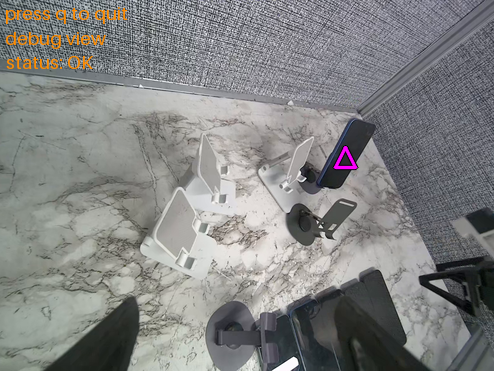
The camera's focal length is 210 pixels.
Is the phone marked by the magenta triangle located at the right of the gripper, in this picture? Yes.
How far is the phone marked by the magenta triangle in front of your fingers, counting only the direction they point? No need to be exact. 14 inches.
